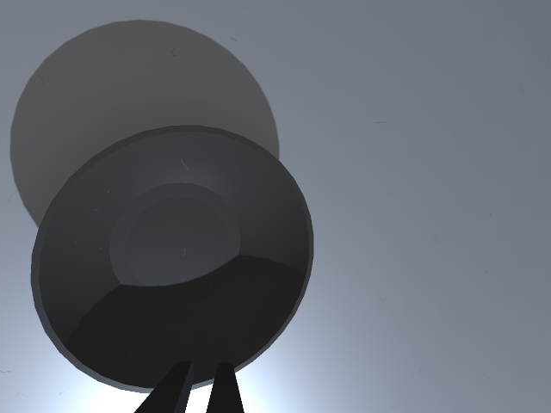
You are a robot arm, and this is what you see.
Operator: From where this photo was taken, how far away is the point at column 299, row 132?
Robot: 24.8 centimeters
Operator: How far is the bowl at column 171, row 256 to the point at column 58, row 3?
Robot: 13.8 centimeters
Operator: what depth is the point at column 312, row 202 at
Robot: 26.2 centimeters
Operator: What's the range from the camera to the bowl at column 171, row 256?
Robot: 22.5 centimeters
